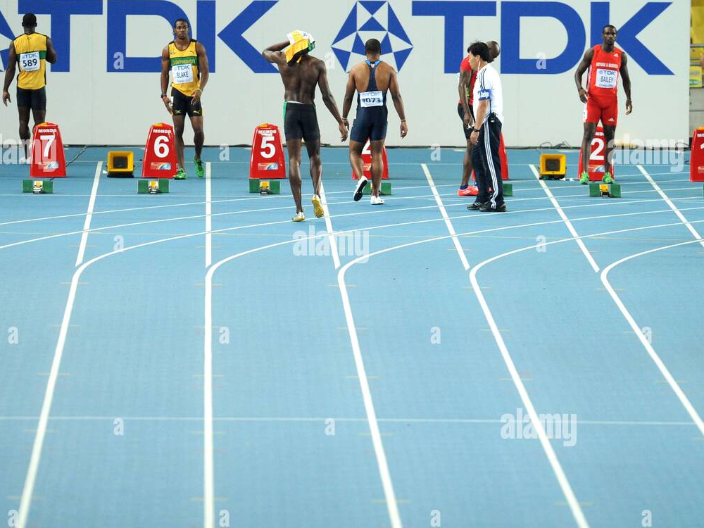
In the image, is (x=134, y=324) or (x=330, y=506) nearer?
(x=330, y=506)

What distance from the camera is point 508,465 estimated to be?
830cm

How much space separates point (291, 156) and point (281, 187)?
11.1ft

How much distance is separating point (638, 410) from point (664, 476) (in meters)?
1.15

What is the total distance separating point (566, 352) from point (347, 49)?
1215cm

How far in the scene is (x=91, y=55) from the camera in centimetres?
2170

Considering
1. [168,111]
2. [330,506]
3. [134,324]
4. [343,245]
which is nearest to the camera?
[330,506]

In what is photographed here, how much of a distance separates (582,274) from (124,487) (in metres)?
5.95

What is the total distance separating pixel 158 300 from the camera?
11.5 m

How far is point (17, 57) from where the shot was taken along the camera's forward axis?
62.3 feet

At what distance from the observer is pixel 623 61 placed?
18151 mm

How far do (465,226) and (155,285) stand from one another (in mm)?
4278

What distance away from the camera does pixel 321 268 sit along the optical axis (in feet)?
41.7

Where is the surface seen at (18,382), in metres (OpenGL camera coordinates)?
(-2.16, -0.77, -9.53)

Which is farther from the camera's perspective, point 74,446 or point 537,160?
point 537,160

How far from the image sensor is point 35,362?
32.6ft

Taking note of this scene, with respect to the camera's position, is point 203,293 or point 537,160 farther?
point 537,160

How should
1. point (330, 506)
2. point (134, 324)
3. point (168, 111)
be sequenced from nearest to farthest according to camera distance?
point (330, 506) → point (134, 324) → point (168, 111)

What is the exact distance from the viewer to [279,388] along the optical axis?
9.57 meters

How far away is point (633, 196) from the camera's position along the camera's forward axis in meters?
17.9

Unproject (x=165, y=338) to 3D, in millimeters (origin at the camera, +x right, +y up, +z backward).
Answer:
(-1331, -536, -10524)

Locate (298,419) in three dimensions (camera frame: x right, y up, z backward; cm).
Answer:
(-33, -95, -899)

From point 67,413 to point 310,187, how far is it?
30.7 feet
